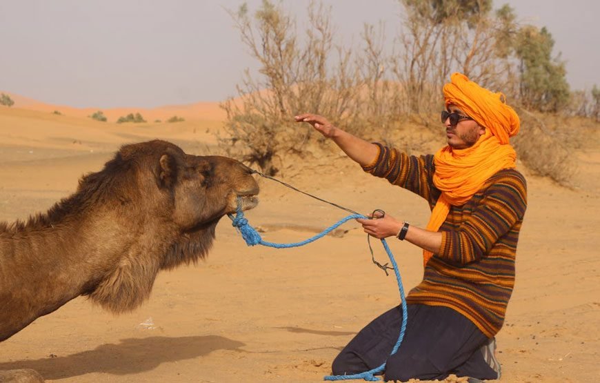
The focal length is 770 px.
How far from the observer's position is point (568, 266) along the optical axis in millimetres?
10242

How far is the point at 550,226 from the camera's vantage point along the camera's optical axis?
46.3 ft

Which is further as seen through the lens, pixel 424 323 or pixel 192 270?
pixel 192 270

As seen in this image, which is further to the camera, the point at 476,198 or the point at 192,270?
the point at 192,270

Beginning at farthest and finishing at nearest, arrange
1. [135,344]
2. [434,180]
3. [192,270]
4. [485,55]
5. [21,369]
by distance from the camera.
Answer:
[485,55] → [192,270] → [135,344] → [434,180] → [21,369]

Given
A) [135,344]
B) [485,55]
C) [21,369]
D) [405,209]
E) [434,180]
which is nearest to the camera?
[21,369]

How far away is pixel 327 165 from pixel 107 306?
14.1 meters

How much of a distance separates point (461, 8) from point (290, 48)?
264 inches

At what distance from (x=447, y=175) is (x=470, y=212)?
12.7 inches

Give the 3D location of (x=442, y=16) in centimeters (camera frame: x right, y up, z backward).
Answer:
(414, 507, -2228)

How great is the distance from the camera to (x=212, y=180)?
5109 mm

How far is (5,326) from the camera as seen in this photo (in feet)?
14.8

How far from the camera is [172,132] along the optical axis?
5131 cm

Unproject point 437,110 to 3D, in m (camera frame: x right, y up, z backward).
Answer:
(3.60, 2.11, -20.08)

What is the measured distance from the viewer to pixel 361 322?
7.79m

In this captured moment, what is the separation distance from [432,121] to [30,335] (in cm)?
1447

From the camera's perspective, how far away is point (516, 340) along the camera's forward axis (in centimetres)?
699

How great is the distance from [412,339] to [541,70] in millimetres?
28988

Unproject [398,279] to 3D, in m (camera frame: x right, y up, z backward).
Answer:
(0.72, -0.65, -5.61)

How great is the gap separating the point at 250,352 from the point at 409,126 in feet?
47.1

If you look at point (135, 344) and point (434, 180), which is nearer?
point (434, 180)

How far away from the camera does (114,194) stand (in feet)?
16.2

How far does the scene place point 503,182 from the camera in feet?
17.4
